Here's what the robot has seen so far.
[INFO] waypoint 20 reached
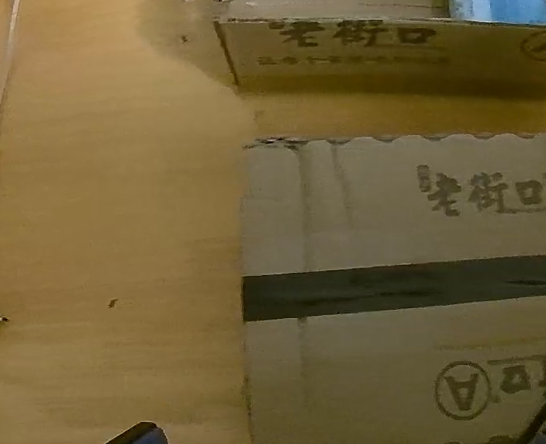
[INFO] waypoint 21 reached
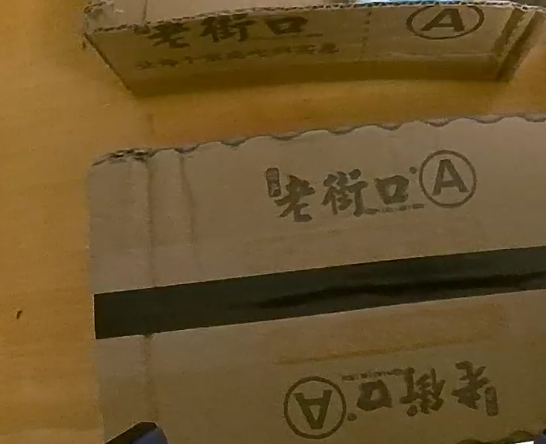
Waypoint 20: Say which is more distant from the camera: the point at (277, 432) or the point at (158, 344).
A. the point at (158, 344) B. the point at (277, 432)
A. the point at (158, 344)
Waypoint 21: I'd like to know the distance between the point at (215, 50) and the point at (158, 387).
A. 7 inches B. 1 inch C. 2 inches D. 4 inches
A. 7 inches
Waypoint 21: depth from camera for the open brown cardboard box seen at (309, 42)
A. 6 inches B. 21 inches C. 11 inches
C. 11 inches
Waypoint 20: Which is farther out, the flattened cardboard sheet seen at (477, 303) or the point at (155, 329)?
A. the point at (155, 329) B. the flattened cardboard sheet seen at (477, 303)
A. the point at (155, 329)
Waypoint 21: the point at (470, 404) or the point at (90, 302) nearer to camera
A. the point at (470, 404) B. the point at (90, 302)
A. the point at (470, 404)
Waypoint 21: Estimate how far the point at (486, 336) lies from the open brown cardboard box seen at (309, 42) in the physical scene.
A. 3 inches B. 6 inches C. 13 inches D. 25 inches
B. 6 inches
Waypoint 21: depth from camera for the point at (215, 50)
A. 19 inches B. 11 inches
B. 11 inches
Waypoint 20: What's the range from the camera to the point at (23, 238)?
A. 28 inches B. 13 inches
B. 13 inches
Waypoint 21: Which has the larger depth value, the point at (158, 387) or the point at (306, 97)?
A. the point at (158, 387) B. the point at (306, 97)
B. the point at (306, 97)
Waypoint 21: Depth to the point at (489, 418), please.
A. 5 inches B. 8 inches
B. 8 inches
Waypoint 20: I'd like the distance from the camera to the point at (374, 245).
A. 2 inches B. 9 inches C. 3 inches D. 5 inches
B. 9 inches
